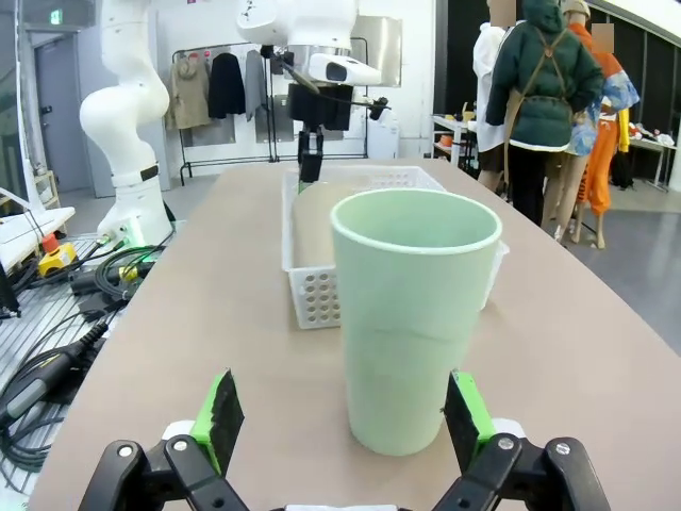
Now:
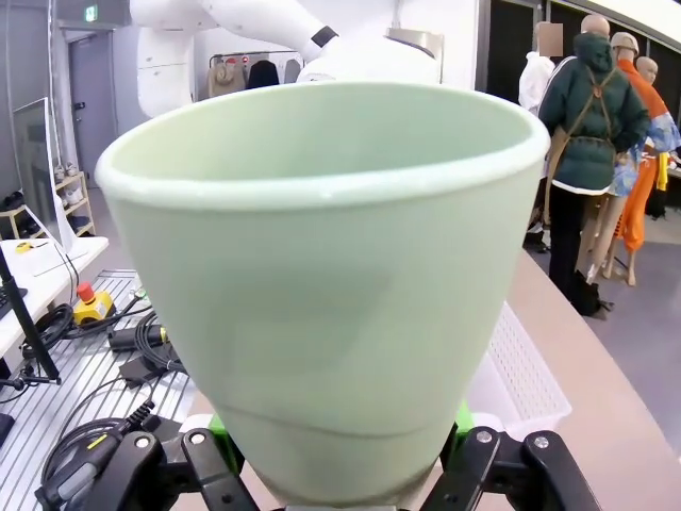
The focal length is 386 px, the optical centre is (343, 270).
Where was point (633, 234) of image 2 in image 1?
[599, 197]
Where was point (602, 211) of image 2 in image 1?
[564, 172]
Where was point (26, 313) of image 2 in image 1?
out of view
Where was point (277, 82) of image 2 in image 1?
[239, 72]
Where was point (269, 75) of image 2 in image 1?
[231, 66]
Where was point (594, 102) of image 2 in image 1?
[546, 62]
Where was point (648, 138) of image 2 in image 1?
[605, 97]
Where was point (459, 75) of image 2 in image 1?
[419, 57]
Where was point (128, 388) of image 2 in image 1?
[86, 322]
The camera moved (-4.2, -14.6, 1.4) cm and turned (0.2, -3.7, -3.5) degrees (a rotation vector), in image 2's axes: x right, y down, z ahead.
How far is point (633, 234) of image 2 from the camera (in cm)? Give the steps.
Match in image 1: (599, 197)
Lens distortion: too large to triangulate
Depth by eye ≈ 213.3 cm
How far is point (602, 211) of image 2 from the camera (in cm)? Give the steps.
Match in image 1: (564, 172)
Lens distortion: too large to triangulate
Depth by eye ≈ 182.7 cm
